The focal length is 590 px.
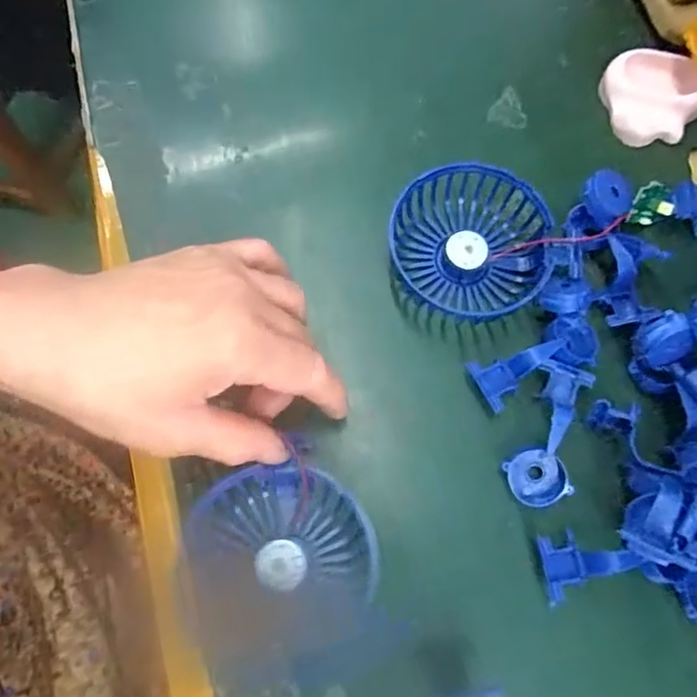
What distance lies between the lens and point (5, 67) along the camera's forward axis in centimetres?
71.0

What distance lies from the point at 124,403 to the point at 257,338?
0.056 metres

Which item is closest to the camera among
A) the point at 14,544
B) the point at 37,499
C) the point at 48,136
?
the point at 14,544

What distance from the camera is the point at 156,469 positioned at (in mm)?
310

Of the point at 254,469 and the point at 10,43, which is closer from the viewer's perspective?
the point at 254,469

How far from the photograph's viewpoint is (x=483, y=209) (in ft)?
1.150

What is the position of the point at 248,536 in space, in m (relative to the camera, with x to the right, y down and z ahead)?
(-0.050, 0.095, 0.302)

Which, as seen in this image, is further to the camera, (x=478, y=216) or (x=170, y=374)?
(x=478, y=216)

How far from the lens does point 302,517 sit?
30.5 cm

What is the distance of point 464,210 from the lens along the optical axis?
13.81 inches

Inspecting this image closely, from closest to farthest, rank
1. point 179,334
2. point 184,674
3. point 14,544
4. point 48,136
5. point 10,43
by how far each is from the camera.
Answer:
point 179,334, point 184,674, point 14,544, point 10,43, point 48,136

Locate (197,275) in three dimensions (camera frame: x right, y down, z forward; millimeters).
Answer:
(-62, -31, 245)

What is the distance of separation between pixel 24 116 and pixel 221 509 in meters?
0.984

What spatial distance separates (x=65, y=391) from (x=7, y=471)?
0.188 metres

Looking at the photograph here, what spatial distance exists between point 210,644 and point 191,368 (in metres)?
0.151

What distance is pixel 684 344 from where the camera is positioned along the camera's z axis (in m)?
0.298

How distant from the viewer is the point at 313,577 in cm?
30.1

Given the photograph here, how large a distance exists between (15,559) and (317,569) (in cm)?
15.7

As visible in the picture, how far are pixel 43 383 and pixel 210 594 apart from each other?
0.138m

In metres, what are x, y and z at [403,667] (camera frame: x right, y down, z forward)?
(0.026, 0.153, 0.289)

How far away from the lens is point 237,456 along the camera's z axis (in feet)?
0.883

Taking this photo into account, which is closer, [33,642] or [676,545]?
[676,545]

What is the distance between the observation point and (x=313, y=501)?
0.305 m
